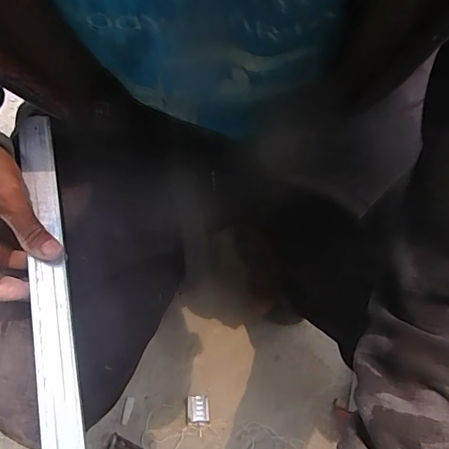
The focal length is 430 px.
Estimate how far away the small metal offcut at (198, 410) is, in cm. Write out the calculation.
Endpoints: (198, 395), (198, 425)
Real size ≈ 4.0 cm
Size in the image = 425 - 395 = 30 px
Depth = focal length × real size / size in the image = 430 × 4.0 / 30 = 57.3 cm
